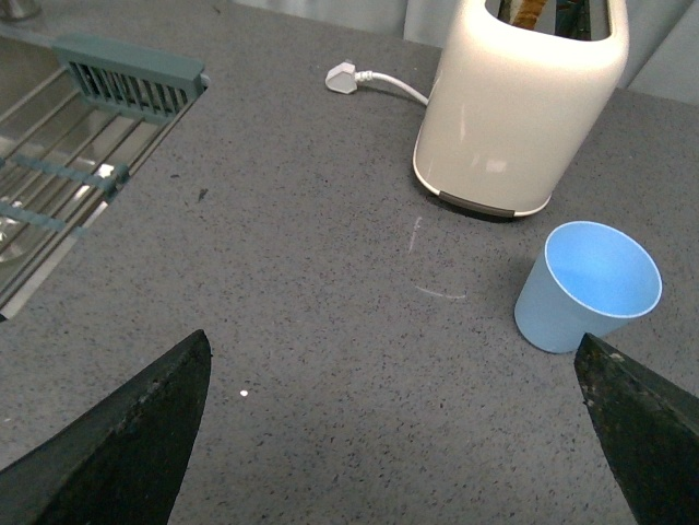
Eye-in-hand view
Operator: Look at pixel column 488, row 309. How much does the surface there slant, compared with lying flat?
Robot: ~0 degrees
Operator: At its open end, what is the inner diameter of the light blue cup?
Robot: ~0.072 m
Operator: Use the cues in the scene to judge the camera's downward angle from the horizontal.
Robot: ~54 degrees
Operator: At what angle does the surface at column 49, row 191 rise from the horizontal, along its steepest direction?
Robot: ~4 degrees
